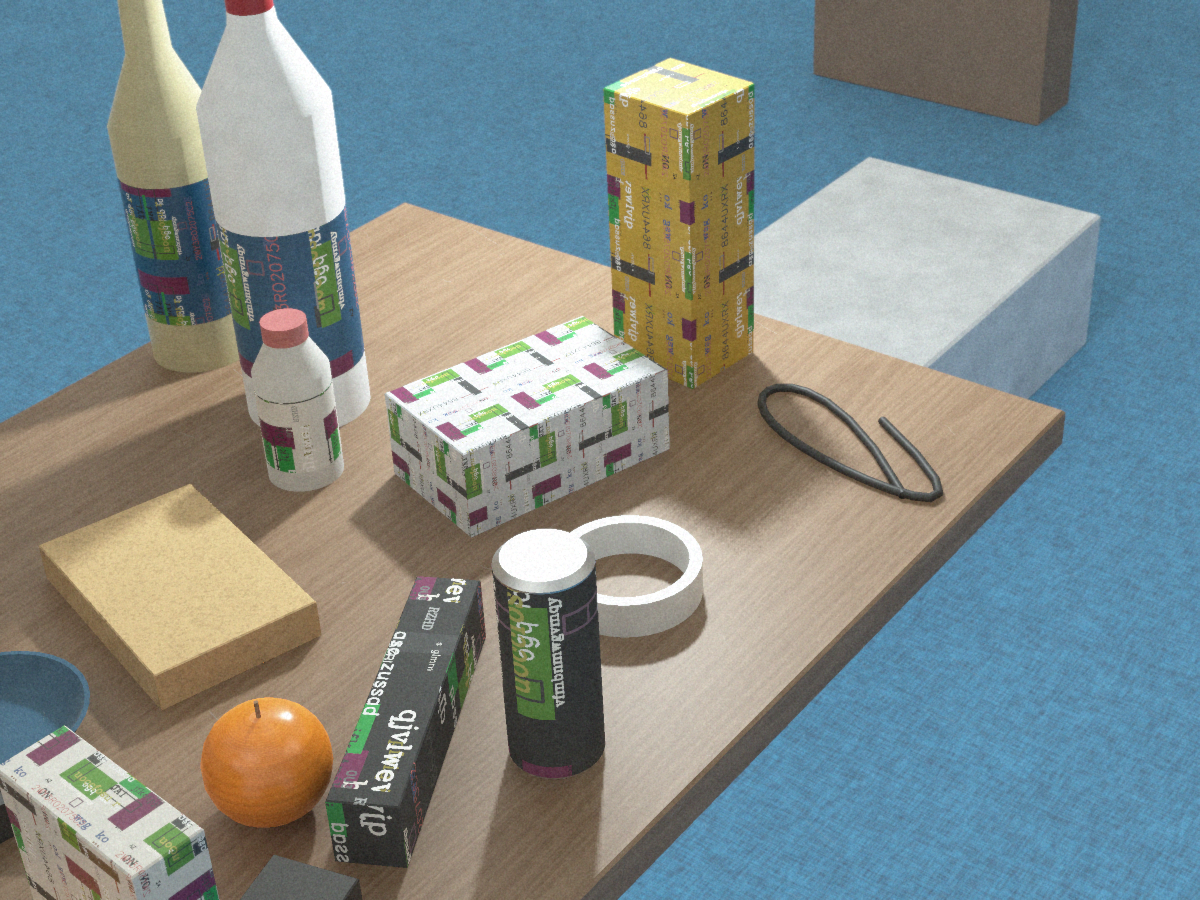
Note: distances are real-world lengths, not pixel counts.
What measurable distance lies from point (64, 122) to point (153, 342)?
244.2 centimetres

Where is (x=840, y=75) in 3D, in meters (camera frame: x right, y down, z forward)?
(0.477, -0.743, 3.632)

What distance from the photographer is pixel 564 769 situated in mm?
978

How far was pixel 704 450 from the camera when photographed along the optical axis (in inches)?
49.26

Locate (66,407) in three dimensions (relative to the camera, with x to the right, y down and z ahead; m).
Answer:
(-0.389, -0.031, 1.335)

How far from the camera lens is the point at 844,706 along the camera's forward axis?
2.090 m

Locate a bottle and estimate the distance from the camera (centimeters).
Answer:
[280,198], 119.1 centimeters

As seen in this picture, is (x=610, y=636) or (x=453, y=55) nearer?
(x=610, y=636)

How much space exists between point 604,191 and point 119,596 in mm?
2253

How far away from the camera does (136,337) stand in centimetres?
288.6

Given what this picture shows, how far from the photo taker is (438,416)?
1180 millimetres

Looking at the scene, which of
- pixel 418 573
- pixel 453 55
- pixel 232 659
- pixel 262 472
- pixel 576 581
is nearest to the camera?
pixel 576 581

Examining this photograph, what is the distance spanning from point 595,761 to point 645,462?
301mm

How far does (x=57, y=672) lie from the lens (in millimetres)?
1055

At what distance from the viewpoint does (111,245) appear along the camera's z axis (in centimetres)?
316.4

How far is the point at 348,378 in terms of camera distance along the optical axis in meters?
1.285

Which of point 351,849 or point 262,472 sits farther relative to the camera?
point 262,472

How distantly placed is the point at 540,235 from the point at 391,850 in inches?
89.29
